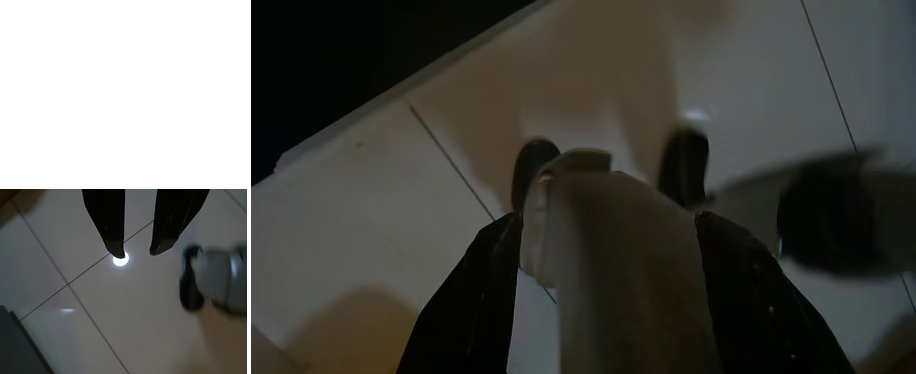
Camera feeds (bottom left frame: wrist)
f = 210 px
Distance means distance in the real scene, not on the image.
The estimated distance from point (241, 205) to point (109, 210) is 69 centimeters.
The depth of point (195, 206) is 7 centimeters.
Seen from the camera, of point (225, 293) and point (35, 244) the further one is point (35, 244).
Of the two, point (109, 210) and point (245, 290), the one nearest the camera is point (109, 210).
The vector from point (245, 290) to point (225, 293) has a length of 3 centimeters.
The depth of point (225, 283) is 26 centimeters.
